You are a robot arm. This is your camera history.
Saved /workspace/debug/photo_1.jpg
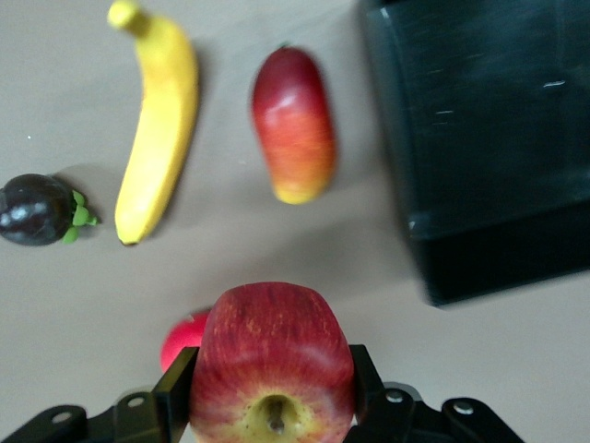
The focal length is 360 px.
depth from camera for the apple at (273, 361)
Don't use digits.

Twelve centimetres.

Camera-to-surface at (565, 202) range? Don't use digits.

Thirty-three centimetres.

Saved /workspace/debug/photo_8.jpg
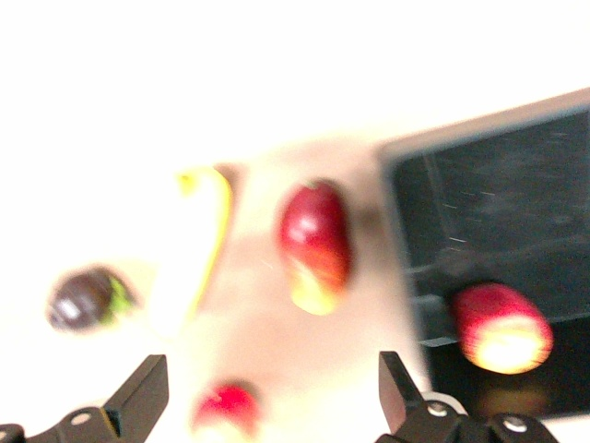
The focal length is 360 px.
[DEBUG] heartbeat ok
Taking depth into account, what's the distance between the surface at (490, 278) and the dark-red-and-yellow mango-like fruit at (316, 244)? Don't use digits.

Nineteen centimetres.

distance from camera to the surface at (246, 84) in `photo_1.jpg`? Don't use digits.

Thirty centimetres.

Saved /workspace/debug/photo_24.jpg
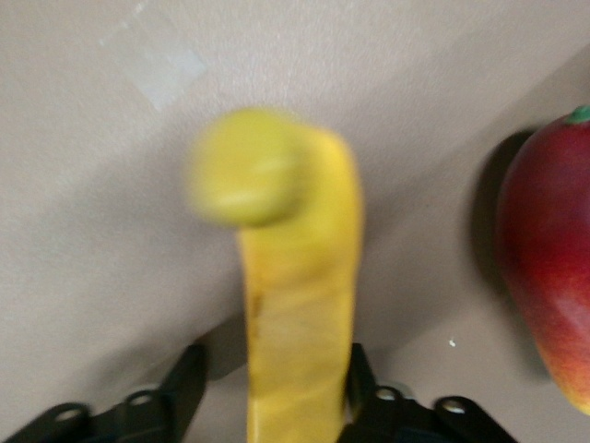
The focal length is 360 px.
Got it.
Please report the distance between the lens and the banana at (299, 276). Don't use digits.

Thirteen centimetres.

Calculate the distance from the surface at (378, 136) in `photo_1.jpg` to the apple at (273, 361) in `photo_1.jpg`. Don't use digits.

Twenty-four centimetres.

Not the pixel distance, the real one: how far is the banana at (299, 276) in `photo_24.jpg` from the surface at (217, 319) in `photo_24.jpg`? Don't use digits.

Five centimetres.

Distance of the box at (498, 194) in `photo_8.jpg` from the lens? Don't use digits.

Thirty-two centimetres.

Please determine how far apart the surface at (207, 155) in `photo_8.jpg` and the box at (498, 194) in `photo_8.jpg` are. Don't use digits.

Twenty-six centimetres.

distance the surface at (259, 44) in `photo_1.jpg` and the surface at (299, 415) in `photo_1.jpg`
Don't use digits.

Twenty-seven centimetres.

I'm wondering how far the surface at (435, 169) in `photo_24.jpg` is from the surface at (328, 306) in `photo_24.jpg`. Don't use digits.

Seven centimetres.

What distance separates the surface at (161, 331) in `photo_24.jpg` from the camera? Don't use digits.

Fifteen centimetres.

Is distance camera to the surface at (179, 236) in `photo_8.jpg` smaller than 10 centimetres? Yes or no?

No.

